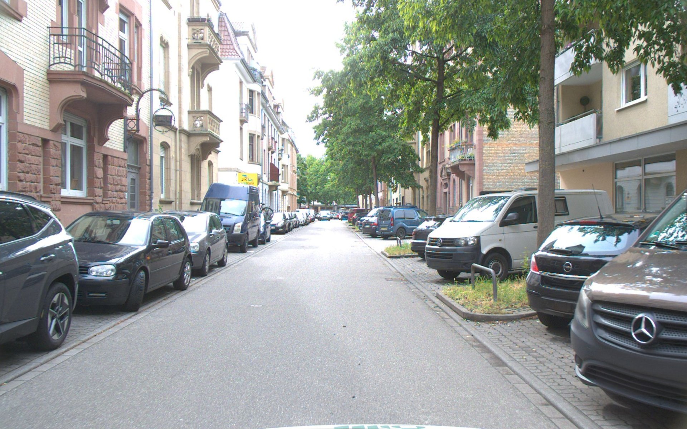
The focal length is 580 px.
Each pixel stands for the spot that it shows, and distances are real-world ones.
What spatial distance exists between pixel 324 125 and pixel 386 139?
5593mm

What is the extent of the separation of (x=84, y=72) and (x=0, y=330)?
37.0 feet

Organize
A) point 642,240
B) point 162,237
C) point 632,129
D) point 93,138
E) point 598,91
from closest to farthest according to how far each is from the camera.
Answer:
point 642,240, point 162,237, point 93,138, point 632,129, point 598,91

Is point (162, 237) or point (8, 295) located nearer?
point (8, 295)

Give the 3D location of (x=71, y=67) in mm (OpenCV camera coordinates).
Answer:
(-6654, -3279, 13856)

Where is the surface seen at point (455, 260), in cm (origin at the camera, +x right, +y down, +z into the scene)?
(227, 99, 1231)

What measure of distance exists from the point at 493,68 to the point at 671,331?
9.16 metres

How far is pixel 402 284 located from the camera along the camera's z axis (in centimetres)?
1298

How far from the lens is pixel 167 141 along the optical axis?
22.5 m

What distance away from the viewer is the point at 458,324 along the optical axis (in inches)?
321

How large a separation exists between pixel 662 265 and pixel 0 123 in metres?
12.0

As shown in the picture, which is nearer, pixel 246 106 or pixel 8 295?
pixel 8 295

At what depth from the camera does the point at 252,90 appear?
44.9 m

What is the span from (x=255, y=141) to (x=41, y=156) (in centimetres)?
3274

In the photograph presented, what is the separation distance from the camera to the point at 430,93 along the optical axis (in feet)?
80.1

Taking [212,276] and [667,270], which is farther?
[212,276]

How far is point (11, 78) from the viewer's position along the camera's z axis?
1158 cm

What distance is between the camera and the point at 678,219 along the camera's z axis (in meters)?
5.23

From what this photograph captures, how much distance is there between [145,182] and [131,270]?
12.0 metres

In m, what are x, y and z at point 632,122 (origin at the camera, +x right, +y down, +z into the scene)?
(9.23, -2.74, 18.81)

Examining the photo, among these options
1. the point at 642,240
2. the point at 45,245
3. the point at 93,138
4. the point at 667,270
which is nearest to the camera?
the point at 667,270

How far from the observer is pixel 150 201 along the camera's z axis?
2028 cm

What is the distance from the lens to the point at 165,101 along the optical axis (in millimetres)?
22095
